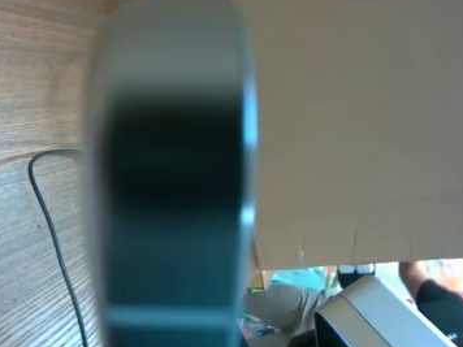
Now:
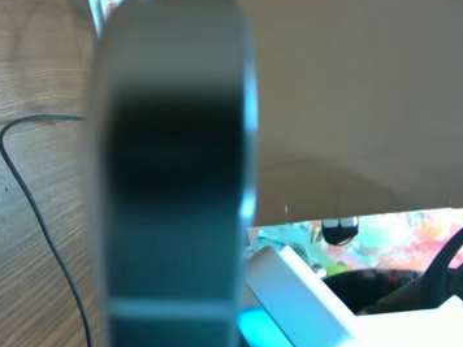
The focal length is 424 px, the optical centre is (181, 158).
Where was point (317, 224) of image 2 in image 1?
[333, 269]
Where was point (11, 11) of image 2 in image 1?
[52, 61]
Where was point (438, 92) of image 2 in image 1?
[453, 143]
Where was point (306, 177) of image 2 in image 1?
[322, 222]
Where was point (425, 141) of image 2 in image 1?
[441, 190]
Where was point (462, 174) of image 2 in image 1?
out of view
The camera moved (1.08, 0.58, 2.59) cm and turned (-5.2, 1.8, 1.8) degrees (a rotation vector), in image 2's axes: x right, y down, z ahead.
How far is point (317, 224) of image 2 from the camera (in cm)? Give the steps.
Same point in image 1: (333, 269)
Lens distortion: small
With the camera's turn undone = (333, 269) rotated by (5.2, -1.8, -1.8) degrees = (318, 223)
Parallax in x = 318 - 317 = 1 px, too small to triangulate
Depth by eye ≈ 99.6 cm
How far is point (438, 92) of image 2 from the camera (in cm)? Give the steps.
Same point in image 1: (453, 143)
Lens distortion: small
With the camera's turn undone = (453, 143) rotated by (5.2, -1.8, -1.8) degrees = (435, 97)
Parallax in y = 97 - 92 = 5 px, too small to triangulate
Depth by eye ≈ 79.0 cm
